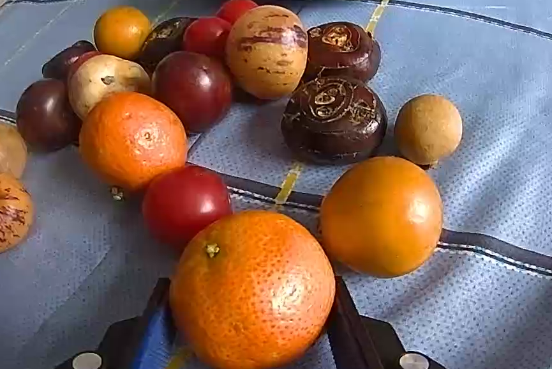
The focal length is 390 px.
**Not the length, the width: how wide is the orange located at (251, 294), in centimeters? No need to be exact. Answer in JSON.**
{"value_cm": 4}

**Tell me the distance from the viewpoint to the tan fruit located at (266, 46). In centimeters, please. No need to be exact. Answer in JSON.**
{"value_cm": 16}

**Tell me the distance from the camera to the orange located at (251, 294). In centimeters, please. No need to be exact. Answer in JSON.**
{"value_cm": 9}

